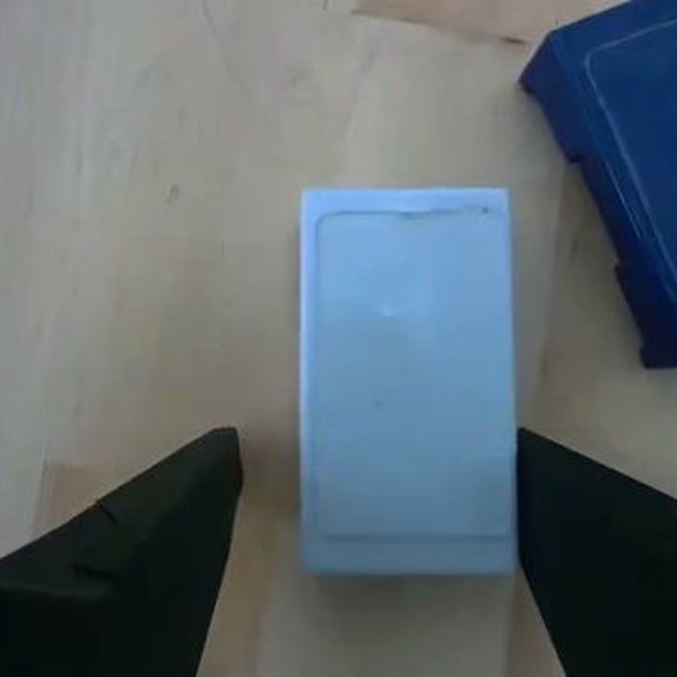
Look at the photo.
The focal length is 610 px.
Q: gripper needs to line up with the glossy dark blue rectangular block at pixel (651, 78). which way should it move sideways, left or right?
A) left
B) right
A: B
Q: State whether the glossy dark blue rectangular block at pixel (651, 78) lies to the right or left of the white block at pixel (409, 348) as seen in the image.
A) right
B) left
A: A
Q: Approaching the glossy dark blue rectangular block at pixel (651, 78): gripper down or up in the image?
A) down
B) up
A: B
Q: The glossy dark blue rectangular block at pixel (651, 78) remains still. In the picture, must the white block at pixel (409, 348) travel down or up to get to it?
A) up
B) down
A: A
